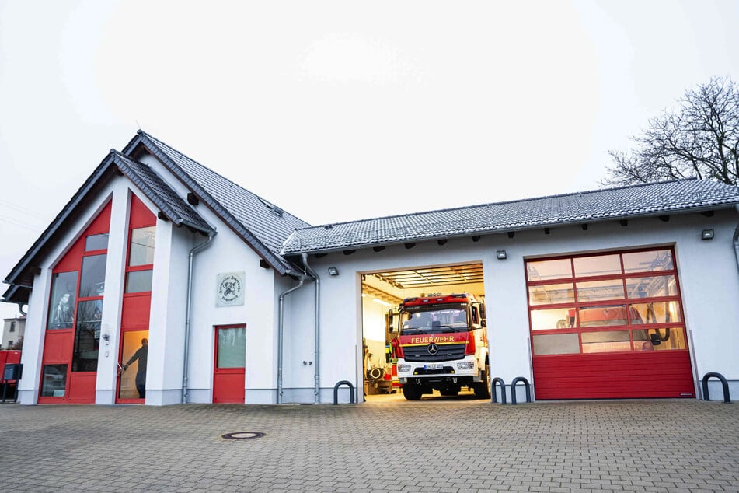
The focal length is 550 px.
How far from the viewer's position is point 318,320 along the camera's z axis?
1517 cm

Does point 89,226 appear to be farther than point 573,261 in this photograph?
Yes

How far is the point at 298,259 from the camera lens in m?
15.7

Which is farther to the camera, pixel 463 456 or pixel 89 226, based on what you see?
pixel 89 226

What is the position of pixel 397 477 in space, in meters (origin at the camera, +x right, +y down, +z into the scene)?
(0.29, 2.41, 5.79)

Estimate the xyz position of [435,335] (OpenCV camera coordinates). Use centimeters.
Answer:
(174, 234, 1458)

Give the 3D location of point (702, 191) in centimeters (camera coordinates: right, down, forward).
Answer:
(789, -130, 1312)

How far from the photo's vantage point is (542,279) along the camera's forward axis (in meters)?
14.0

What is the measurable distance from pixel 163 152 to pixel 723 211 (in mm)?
14951

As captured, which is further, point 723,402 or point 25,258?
point 25,258

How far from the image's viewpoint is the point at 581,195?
1639 centimetres

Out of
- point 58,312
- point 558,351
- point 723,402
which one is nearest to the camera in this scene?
point 723,402

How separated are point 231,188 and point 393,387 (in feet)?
31.6

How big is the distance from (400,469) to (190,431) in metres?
4.92

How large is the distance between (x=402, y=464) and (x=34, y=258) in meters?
14.4

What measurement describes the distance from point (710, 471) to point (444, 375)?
8.79 m

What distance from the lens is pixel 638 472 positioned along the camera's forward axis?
568cm

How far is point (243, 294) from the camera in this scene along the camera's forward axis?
1495 centimetres

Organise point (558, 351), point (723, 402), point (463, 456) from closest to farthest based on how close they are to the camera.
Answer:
1. point (463, 456)
2. point (723, 402)
3. point (558, 351)

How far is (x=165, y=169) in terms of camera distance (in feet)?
55.2

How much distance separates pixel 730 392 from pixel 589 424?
16.1 feet

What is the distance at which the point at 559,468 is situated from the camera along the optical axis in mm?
5969

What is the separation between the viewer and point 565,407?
37.8ft
